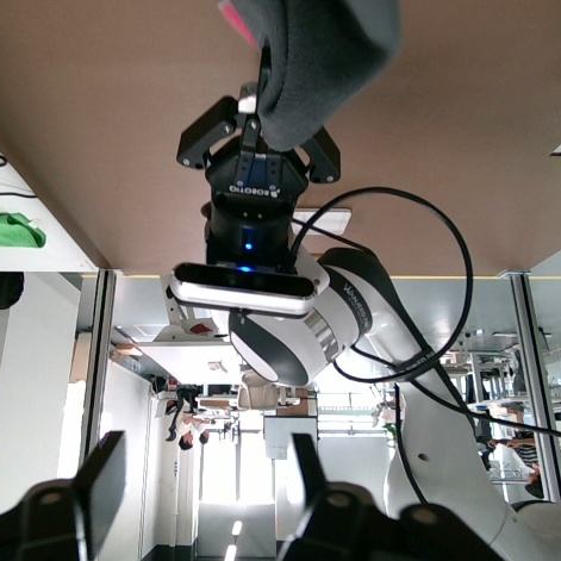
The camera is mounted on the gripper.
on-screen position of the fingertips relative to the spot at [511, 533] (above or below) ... above
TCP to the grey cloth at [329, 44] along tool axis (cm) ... 10.1
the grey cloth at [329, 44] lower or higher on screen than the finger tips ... higher
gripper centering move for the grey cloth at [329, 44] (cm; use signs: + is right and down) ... +5.9, -17.9
